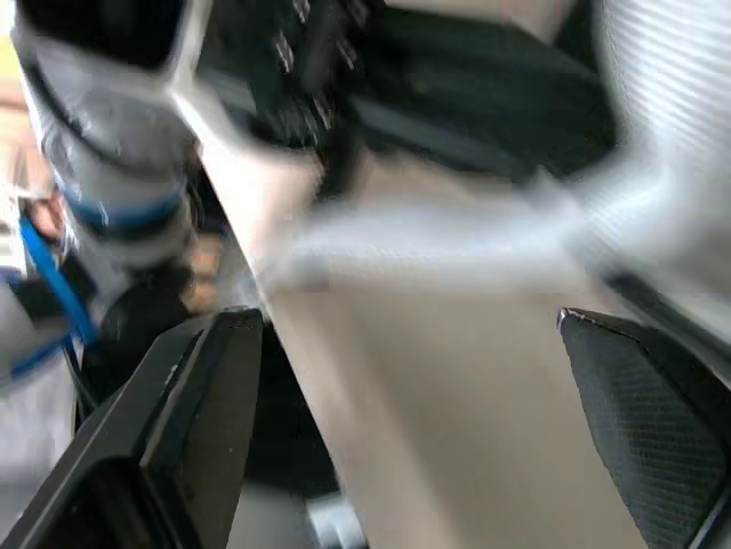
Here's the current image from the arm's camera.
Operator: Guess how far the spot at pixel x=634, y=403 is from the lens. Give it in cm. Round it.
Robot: 7 cm
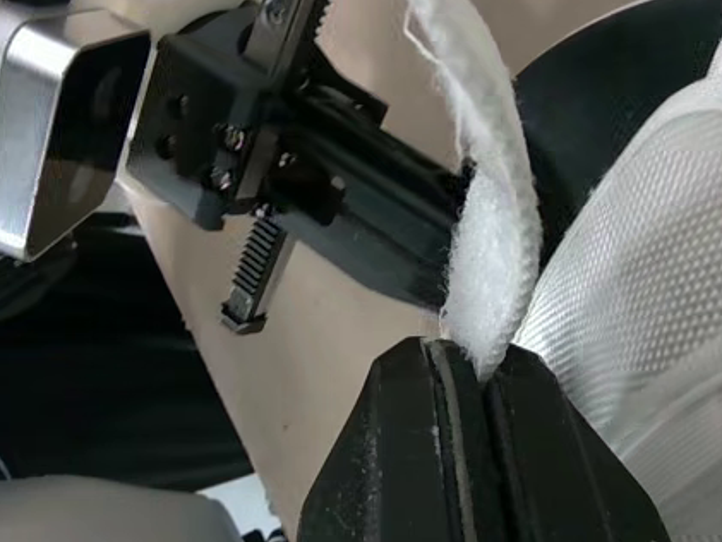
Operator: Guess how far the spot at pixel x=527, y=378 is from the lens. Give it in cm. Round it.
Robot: 7 cm
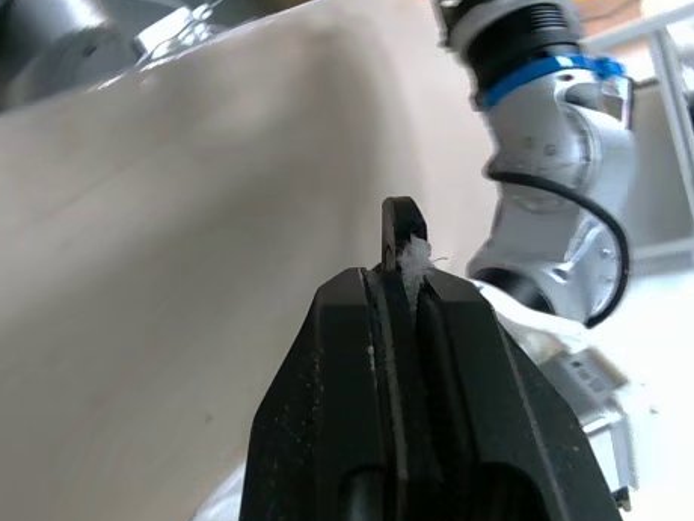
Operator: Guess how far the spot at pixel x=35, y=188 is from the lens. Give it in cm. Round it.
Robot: 17 cm
